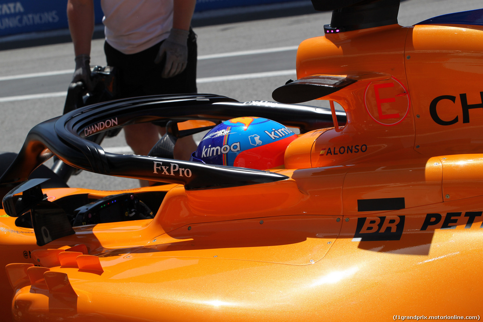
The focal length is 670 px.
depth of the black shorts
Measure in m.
2.59 m

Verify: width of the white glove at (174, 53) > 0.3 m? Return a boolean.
false

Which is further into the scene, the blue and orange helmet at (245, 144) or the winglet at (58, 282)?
the blue and orange helmet

